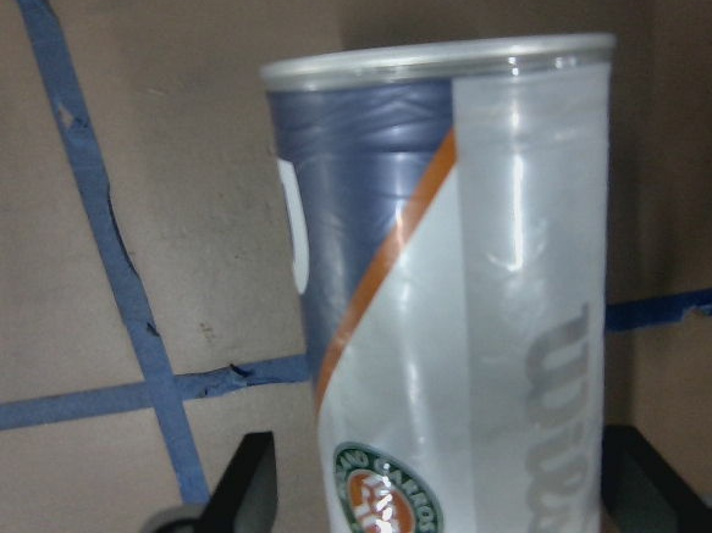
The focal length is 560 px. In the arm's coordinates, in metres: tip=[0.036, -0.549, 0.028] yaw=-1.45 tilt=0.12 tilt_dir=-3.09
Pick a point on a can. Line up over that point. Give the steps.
Can: pixel (443, 166)
Where the gripper would land: (430, 392)
Error right in the image ≈ -0.001 m
Error up in the image ≈ 0.083 m
Image right, in the arm's axes = (cos(yaw), sin(yaw)) = (cos(-1.45), sin(-1.45)) = (0.121, -0.993)
Image up, in the arm's axes = (-sin(yaw), cos(yaw)) = (0.993, 0.121)
Move = error right * image right + error up * image up = -0.001 * (0.121, -0.993) + 0.083 * (0.993, 0.121) = (0.082, 0.011) m
Target = tip + move = (0.036, -0.549) + (0.082, 0.011) = (0.118, -0.538) m
Distance to move = sqrt(0.082^2 + 0.011^2) = 0.083 m
Already lined up (within 0.02 m)? 0.083 >= 0.02, so no
